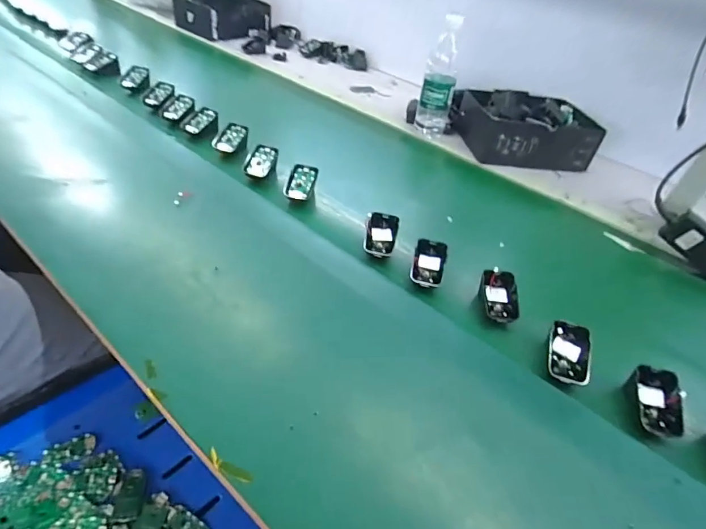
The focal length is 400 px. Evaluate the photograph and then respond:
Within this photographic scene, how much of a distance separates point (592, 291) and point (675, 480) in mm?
439

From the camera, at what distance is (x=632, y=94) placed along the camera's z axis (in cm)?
76.3

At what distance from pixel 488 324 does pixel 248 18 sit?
1266 millimetres

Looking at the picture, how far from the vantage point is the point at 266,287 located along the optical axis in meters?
0.595

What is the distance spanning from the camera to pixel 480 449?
1.416 ft

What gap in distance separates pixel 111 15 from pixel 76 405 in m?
1.666

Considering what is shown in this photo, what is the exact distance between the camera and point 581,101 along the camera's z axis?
870 millimetres

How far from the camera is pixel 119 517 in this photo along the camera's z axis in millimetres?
512

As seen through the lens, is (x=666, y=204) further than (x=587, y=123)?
No

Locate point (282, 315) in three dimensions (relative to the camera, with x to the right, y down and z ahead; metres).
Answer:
(-0.102, 0.075, 0.588)

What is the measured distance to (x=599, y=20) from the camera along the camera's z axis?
833 mm

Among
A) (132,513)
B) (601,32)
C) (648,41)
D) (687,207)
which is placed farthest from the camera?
(601,32)

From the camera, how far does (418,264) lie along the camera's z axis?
56.0 cm

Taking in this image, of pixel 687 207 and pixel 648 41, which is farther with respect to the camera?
pixel 648 41

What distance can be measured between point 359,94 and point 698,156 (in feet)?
2.381

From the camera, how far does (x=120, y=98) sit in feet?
2.843

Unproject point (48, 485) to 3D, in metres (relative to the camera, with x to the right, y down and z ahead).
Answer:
(-0.398, 0.290, 0.528)

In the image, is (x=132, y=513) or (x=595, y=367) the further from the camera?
(x=595, y=367)

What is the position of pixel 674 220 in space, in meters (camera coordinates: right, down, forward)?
(0.506, -0.069, 0.637)

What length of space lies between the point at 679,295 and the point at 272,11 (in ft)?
4.424

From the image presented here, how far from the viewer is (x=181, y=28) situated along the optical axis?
128.3 centimetres

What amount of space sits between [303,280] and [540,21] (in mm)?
841

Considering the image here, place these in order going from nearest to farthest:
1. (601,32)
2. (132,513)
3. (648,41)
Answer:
(132,513) → (648,41) → (601,32)
